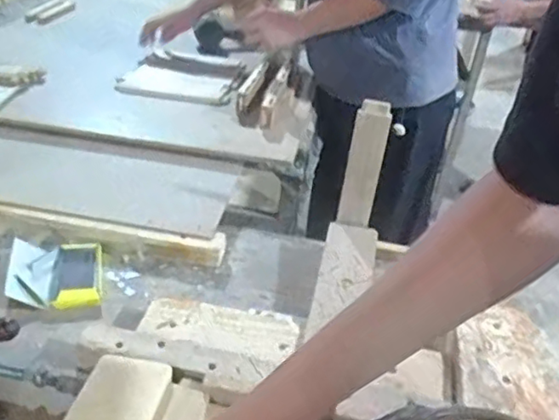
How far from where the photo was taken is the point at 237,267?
904mm

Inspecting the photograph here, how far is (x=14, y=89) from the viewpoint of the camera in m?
1.171

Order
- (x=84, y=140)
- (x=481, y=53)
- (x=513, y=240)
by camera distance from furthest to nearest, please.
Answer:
(x=481, y=53)
(x=84, y=140)
(x=513, y=240)

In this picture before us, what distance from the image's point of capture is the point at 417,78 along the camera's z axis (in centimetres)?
122.3

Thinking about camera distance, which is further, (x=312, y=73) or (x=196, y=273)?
(x=312, y=73)

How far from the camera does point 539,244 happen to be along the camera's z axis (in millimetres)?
412

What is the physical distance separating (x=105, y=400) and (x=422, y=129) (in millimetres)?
882

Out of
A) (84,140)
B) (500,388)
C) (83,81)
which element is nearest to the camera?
(500,388)

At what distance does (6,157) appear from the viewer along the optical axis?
1.030m

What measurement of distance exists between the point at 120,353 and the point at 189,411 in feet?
0.341

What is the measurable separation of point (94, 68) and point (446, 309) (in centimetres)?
121.3

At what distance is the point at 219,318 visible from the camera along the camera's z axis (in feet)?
2.492

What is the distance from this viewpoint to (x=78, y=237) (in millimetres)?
911

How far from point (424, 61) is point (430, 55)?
19 mm

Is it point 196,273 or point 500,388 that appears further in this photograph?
point 196,273

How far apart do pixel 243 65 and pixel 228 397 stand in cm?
94.5

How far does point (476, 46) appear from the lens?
7.197 ft

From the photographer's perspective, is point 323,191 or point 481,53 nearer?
point 323,191

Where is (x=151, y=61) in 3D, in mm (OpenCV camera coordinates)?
(-294, -342, 1416)

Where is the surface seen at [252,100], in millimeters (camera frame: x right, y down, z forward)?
(-54, -216, 1220)

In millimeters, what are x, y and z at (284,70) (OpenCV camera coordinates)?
(11, -301, 1341)

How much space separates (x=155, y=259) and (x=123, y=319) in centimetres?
14.7

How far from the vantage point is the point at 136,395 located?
0.626m
